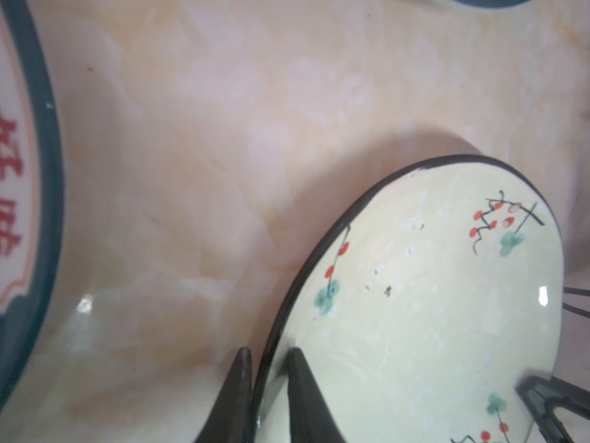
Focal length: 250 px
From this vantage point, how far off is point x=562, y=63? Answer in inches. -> Around 6.9 in.
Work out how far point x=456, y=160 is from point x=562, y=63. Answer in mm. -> About 129 mm, straight-line.
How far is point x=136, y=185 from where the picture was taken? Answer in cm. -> 7.6 cm or so.
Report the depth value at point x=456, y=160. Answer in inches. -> Roughly 4.6 in from the viewpoint.
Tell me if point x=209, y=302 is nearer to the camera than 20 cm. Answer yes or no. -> Yes
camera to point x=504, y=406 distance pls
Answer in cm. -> 17.8 cm or so.
